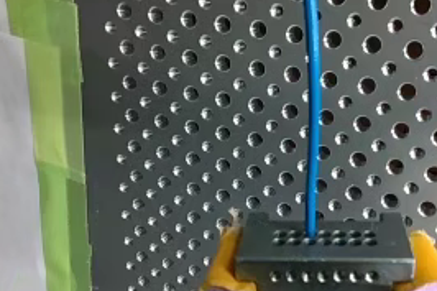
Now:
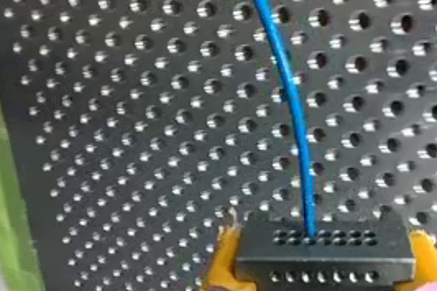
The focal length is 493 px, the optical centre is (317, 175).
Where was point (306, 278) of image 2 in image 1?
moved
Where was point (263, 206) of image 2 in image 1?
hidden
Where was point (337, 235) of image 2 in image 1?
on the gripper
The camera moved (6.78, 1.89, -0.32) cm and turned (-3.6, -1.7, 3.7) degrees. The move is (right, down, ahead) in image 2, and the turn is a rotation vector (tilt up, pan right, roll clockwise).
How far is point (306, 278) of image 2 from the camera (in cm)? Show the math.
Match in image 1: it moved, so can't triangulate
Depth by eye ≈ 11.7 cm
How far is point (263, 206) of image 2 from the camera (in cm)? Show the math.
Match in image 1: hidden, so can't triangulate
Depth by eye ≈ 30.0 cm
